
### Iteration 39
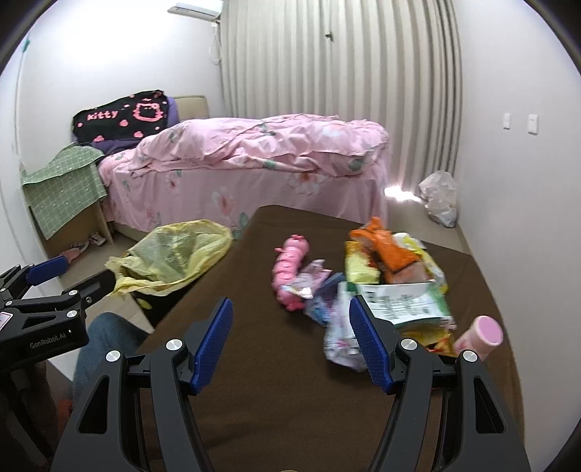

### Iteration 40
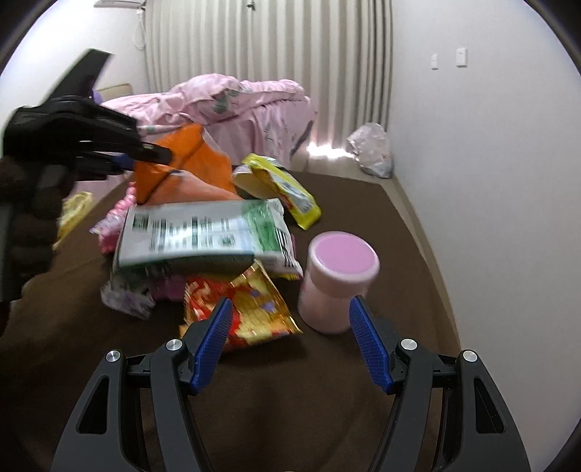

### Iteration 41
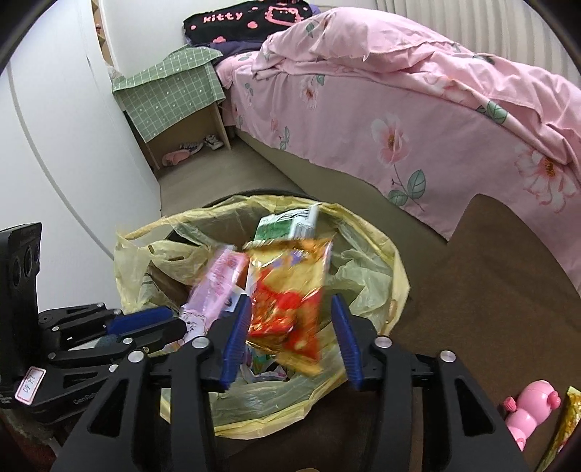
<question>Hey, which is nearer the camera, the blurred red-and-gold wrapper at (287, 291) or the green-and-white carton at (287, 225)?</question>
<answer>The blurred red-and-gold wrapper</answer>
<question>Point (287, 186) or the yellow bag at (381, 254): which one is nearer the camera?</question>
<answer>The yellow bag at (381, 254)</answer>
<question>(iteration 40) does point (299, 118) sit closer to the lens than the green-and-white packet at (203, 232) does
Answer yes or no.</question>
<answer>No</answer>
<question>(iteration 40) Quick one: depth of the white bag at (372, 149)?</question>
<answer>~158.0 centimeters</answer>
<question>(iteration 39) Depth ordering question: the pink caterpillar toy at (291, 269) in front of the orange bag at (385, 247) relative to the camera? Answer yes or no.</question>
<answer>No</answer>
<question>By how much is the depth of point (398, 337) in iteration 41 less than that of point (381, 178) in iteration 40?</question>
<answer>151.2 centimeters</answer>
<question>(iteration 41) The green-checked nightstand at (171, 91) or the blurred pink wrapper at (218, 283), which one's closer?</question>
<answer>The blurred pink wrapper</answer>
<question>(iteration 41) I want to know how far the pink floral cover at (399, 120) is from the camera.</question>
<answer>~34.2 centimeters</answer>
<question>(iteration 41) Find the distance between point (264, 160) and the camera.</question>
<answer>~125.5 centimeters</answer>
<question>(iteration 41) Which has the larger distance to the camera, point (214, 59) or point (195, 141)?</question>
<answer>Point (195, 141)</answer>
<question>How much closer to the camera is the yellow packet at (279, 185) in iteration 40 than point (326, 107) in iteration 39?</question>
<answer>174.5 centimeters</answer>
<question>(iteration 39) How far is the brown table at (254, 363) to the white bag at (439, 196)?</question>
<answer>~184.1 centimeters</answer>
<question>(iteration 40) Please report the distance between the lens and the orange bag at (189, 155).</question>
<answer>~21.6 centimeters</answer>
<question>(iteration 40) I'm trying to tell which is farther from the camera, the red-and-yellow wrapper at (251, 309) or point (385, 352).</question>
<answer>The red-and-yellow wrapper at (251, 309)</answer>
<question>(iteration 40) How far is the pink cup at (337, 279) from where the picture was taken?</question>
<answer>~13.7 centimeters</answer>
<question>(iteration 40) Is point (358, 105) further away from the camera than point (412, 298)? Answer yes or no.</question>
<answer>Yes</answer>
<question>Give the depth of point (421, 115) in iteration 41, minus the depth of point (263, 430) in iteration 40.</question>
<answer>18.5 centimeters</answer>
